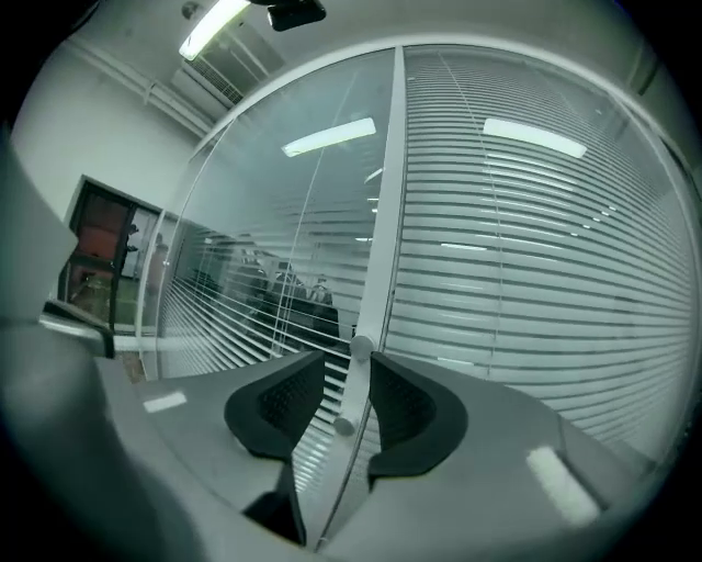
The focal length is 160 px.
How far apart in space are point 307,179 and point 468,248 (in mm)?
344

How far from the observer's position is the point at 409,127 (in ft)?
0.86

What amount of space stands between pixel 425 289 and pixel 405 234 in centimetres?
8.5

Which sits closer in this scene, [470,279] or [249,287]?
[470,279]

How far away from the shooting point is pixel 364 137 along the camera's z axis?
297 millimetres

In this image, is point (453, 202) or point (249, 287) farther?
point (249, 287)

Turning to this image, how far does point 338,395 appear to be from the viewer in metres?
0.23

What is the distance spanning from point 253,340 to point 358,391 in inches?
9.83

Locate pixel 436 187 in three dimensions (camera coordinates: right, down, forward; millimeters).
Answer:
(134, -144, 228)

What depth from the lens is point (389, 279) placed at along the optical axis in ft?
0.68

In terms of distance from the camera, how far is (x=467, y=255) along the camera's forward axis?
198 mm

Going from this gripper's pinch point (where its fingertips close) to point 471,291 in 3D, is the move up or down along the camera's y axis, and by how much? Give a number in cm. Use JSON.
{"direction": "up", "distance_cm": 3.5}

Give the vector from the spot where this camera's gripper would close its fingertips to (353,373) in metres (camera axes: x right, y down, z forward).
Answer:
(0.009, 0.073, 0.093)

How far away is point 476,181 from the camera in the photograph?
0.667 ft

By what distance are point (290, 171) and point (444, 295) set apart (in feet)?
1.43

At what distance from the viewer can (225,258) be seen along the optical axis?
0.40 m

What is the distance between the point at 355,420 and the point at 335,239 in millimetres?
279

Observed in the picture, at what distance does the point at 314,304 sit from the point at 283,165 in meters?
0.39

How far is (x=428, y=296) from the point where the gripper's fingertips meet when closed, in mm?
154

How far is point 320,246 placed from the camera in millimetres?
289

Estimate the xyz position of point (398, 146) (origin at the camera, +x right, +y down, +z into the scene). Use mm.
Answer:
(81, -226, 237)

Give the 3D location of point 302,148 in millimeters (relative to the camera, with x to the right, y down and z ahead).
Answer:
(-133, -345, 368)

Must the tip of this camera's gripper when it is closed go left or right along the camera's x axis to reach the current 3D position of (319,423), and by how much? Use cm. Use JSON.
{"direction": "left", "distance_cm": 4.8}

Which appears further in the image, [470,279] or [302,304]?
[302,304]

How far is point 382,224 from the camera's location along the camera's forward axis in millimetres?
225
